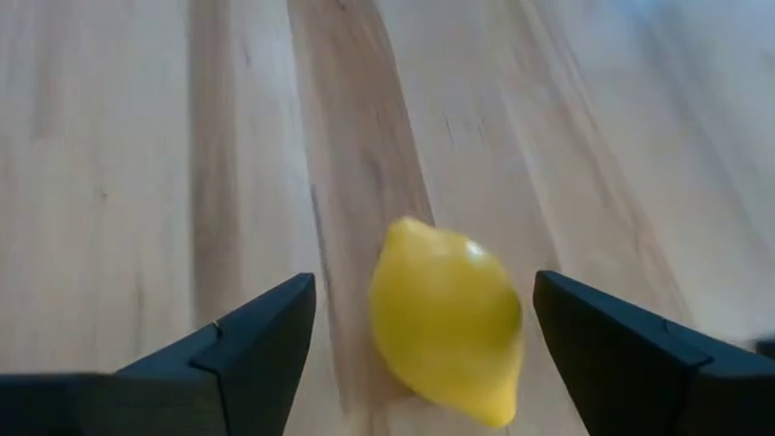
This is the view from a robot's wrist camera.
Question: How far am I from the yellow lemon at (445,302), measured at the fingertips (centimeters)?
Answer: 0.6 centimeters in a straight line.

